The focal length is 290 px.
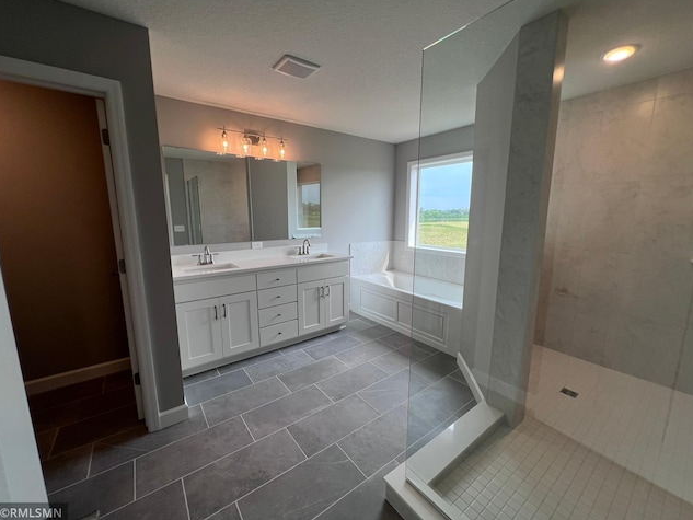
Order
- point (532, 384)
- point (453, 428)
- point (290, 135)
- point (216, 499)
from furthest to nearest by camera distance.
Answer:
point (290, 135), point (532, 384), point (453, 428), point (216, 499)

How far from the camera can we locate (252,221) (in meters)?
3.13

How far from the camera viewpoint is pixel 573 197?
2.47 meters

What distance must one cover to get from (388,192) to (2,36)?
3.74 metres

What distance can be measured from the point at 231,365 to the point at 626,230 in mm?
3409

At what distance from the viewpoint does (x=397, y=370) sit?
8.42 ft

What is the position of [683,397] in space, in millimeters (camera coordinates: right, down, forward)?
(2234, 913, 1932)

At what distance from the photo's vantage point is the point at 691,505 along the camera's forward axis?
135 centimetres

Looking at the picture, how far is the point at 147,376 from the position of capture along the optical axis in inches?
71.2

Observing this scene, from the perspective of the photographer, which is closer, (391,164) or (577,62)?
(577,62)

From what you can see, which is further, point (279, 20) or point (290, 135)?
point (290, 135)

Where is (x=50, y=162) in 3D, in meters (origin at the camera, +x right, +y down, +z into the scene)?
(-2.21, -0.73, 2.17)

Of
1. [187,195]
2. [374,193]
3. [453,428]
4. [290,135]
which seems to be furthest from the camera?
[374,193]

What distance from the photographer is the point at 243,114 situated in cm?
294

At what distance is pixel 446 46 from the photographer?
1.85 meters

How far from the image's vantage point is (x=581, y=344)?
8.16ft

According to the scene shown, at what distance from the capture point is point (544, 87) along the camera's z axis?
4.97ft

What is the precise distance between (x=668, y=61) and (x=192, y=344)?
12.5ft

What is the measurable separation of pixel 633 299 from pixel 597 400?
81cm

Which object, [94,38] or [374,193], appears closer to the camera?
[94,38]

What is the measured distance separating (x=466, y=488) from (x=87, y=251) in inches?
122

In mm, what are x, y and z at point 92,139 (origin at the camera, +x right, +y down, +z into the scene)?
(-2014, -956, 2304)

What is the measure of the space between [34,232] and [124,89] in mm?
1455
